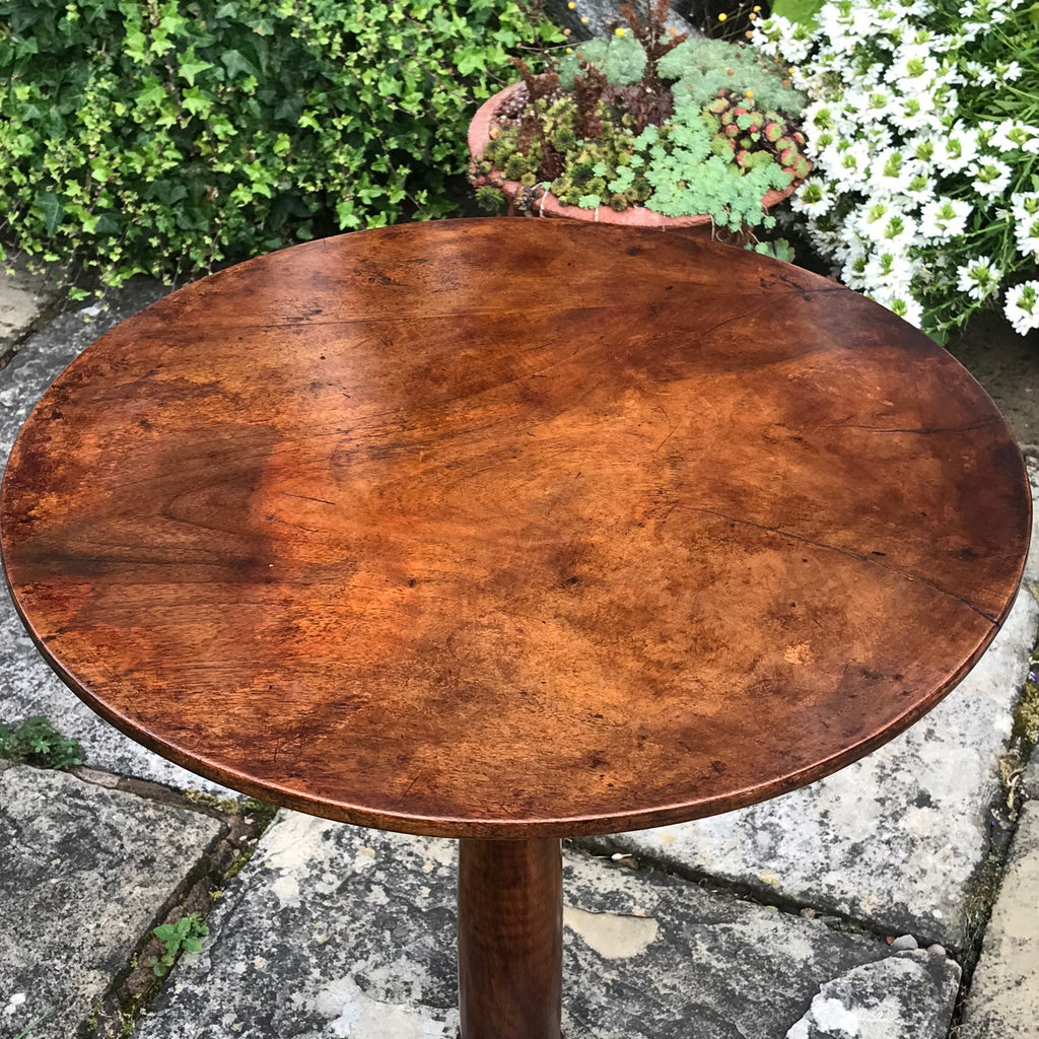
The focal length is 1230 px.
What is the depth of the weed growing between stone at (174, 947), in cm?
213.1
